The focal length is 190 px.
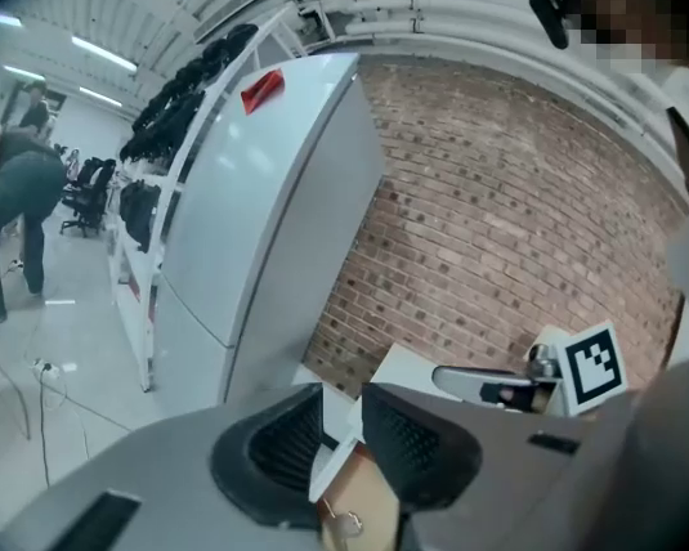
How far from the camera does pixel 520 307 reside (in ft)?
2.245

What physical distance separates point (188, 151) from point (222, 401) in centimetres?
89.1

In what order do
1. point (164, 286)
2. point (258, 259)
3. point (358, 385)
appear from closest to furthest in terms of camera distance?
point (258, 259) < point (164, 286) < point (358, 385)

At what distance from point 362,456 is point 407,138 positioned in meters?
1.379

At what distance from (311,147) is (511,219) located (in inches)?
35.24

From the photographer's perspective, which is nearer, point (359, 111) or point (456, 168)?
point (359, 111)

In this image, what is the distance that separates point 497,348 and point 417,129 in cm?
116.9

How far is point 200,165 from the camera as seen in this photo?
54.0 cm

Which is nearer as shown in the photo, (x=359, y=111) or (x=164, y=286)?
(x=359, y=111)

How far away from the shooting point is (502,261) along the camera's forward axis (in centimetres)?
72.8

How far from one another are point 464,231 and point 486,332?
46.8 centimetres

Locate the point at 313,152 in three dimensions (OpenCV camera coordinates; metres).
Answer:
(-0.076, -0.309, 0.440)

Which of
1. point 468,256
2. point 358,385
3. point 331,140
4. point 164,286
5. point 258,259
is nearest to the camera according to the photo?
point 258,259

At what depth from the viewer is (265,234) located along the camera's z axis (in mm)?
421

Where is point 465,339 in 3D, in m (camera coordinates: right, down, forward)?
(0.545, 0.281, 0.764)

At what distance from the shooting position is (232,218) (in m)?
0.443

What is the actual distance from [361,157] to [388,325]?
72.3 centimetres

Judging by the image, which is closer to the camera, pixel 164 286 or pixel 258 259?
pixel 258 259

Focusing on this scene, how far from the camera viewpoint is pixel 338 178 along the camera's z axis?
580mm

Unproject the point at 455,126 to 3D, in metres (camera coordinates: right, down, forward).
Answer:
(0.588, -0.798, 0.818)

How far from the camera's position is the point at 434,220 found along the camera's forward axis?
33.41 inches

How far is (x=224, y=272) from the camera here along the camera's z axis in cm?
44.2

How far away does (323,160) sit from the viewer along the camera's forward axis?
1.594 ft
